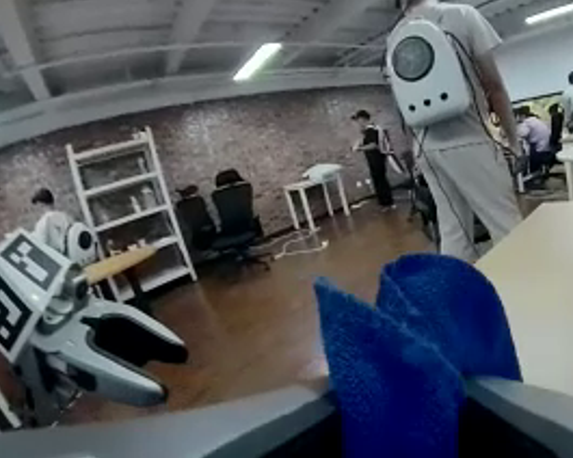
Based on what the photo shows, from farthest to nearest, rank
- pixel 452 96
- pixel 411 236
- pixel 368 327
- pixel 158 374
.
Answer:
1. pixel 411 236
2. pixel 158 374
3. pixel 452 96
4. pixel 368 327

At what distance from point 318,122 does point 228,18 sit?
245.5 cm

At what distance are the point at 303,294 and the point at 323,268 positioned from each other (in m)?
0.492

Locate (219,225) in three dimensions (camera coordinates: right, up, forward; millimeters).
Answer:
(-884, 41, 4572)

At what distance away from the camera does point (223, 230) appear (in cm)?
391.0

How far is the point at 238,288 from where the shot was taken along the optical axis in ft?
11.062

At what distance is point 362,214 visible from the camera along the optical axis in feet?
15.917

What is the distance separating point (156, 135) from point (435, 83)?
4.128 m

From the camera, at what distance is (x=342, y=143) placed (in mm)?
5687

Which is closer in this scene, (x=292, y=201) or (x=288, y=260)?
(x=288, y=260)

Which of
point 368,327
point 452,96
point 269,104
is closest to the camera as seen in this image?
point 368,327

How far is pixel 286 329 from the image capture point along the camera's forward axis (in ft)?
7.261

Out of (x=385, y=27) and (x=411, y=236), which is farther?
(x=385, y=27)

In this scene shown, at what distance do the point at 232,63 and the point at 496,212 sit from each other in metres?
4.454

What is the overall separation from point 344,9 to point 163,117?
8.888 feet

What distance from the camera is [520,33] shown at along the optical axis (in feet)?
11.514

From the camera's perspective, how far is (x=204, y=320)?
2848 millimetres

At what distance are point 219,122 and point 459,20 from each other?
4152 millimetres

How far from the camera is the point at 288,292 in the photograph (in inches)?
110.64

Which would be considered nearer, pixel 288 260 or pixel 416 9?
pixel 416 9

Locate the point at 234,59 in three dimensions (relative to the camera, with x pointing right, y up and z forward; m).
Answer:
(-0.842, 2.325, 4.507)

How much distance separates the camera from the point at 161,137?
4.486 metres

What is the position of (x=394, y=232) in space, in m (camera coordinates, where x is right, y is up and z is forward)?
(1.159, -0.040, 3.458)
